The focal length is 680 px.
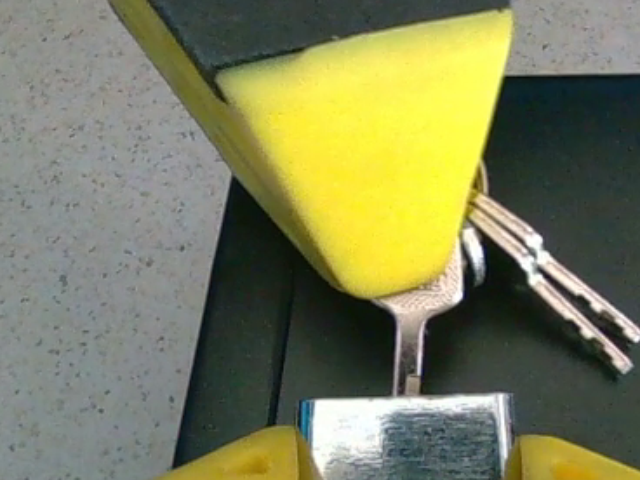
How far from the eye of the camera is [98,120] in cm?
41.0

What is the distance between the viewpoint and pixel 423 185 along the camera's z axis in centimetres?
8.4

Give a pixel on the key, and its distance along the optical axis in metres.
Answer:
(413,343), 0.098 metres

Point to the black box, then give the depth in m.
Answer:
(613, 195), 0.122 m

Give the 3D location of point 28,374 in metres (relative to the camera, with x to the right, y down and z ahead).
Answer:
(-0.134, 0.062, 0.332)

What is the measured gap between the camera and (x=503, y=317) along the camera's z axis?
110 millimetres

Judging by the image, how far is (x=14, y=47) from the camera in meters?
0.460

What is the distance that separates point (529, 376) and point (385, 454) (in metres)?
0.032

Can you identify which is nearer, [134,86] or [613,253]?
[613,253]

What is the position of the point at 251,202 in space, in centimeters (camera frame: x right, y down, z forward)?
(-1.3, -0.7, 13.6)

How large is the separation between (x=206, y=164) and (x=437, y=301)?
0.293 metres

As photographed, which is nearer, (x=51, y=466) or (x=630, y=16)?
(x=51, y=466)

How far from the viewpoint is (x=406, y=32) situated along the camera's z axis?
7.5 centimetres

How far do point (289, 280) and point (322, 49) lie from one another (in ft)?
0.186

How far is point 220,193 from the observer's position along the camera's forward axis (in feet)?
1.191

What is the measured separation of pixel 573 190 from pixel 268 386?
2.60 inches

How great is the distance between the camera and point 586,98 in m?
0.135

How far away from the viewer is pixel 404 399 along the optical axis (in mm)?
88

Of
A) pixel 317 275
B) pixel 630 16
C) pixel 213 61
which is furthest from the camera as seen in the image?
pixel 630 16
